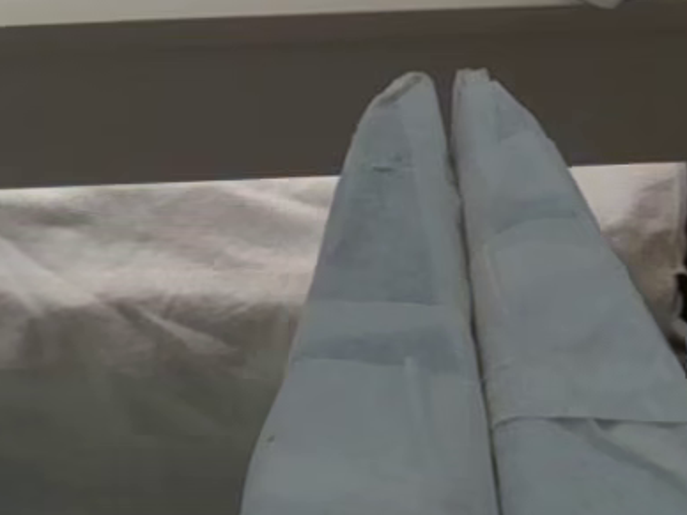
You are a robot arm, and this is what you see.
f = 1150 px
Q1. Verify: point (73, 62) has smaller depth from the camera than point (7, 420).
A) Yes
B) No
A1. A) Yes

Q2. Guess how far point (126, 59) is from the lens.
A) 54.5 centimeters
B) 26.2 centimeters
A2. A) 54.5 centimeters

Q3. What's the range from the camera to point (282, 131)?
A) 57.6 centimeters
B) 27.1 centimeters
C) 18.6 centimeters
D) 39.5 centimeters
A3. A) 57.6 centimeters

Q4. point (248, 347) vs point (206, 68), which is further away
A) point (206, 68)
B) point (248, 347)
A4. B) point (248, 347)

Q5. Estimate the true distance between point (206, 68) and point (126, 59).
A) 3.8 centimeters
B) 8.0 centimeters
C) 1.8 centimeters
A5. A) 3.8 centimeters

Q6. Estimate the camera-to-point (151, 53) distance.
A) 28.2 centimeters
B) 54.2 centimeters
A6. B) 54.2 centimeters

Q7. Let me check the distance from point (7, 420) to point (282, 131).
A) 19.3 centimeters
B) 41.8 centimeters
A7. B) 41.8 centimeters

